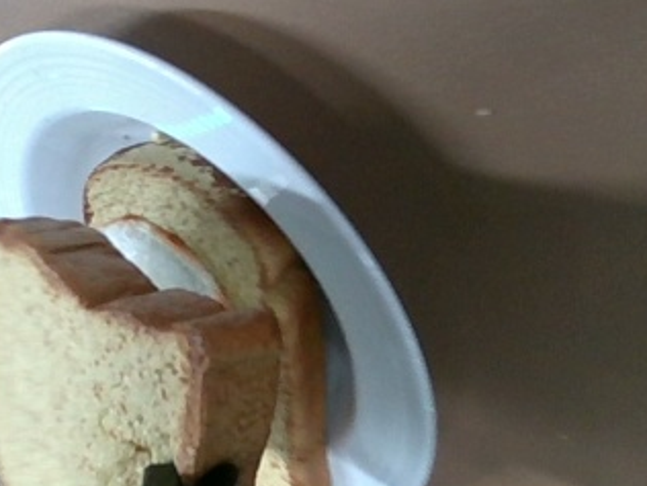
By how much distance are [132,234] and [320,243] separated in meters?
0.09

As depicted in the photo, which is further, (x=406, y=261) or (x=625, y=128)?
(x=406, y=261)

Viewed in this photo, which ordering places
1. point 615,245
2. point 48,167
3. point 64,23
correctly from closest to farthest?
point 615,245 < point 64,23 < point 48,167

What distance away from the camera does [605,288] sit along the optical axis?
0.22m

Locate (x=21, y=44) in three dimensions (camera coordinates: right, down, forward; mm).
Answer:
(-98, -65, 248)

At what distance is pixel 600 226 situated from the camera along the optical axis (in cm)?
20.8

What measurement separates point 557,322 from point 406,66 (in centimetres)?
8.6

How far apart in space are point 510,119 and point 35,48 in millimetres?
149

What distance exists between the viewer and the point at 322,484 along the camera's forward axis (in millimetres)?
284

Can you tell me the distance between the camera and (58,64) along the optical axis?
246mm

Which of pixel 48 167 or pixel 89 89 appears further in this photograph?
pixel 48 167

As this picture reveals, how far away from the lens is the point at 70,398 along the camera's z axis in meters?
0.18

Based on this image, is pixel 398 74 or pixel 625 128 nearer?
pixel 625 128

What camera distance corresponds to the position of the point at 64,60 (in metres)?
0.24

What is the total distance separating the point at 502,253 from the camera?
0.23 metres

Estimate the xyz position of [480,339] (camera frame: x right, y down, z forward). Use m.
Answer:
(0.049, 0.030, 0.257)

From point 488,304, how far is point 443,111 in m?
0.07

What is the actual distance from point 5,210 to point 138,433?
0.21m

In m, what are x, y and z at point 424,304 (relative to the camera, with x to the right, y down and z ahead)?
(0.032, 0.020, 0.262)

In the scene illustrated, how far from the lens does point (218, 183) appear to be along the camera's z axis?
0.813ft

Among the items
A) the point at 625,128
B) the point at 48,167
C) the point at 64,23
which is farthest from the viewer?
the point at 48,167

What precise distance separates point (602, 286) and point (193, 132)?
120 millimetres

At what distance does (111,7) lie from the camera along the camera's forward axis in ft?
0.86
